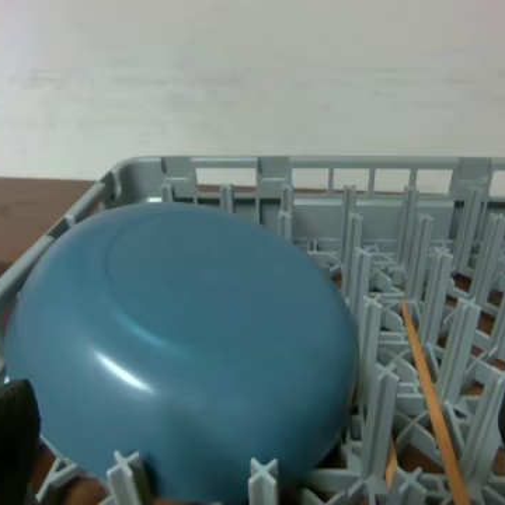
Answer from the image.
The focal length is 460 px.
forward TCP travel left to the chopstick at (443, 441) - 11.7 cm
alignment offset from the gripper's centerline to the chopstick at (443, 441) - 9.8 cm to the right and 13.4 cm down
